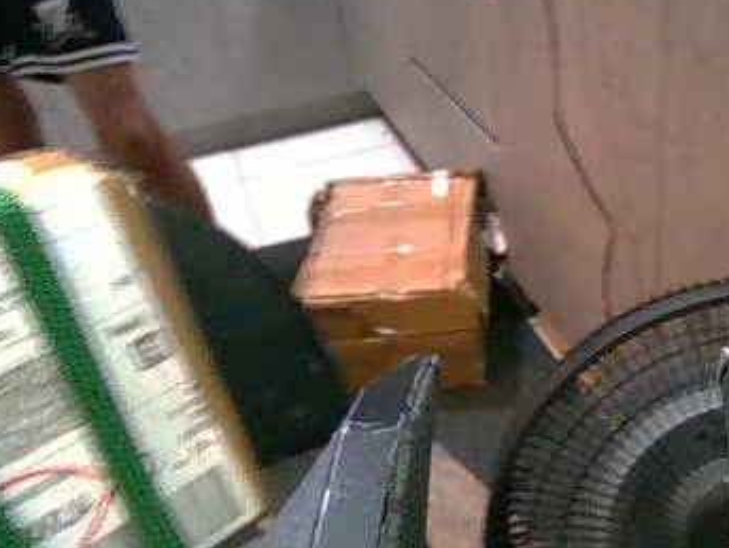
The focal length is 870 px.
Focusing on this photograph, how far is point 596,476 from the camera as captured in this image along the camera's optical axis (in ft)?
1.693

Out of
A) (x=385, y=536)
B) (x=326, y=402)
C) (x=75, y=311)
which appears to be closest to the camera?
(x=385, y=536)

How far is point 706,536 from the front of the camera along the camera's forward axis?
51.2cm

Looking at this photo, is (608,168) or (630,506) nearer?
(630,506)

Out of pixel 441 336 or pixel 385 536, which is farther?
pixel 441 336

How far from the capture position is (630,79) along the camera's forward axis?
0.834 meters

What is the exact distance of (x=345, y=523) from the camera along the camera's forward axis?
0.256 feet

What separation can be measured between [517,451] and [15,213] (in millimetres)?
311

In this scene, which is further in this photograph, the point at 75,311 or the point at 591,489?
the point at 591,489

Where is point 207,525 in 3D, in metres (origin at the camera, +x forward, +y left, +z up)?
(0.401, 0.070, -0.113)

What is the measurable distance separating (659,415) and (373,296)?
0.674 m

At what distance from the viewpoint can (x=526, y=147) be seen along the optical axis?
1135mm

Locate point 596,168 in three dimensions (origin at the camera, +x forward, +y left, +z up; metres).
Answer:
(0.955, -0.262, 0.119)

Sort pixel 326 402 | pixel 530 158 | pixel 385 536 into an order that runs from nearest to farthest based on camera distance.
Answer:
pixel 385 536, pixel 326 402, pixel 530 158

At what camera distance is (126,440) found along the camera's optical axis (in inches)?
14.79

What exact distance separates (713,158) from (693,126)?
0.037 m

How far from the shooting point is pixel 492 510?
1.712ft

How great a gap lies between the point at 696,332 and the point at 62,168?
0.363m

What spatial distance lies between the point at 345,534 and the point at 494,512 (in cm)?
46.8

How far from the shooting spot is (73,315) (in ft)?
1.181

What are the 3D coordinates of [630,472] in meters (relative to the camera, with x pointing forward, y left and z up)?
(0.514, -0.162, -0.122)

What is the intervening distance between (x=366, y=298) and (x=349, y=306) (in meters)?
0.027

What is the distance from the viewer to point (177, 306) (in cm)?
38.2
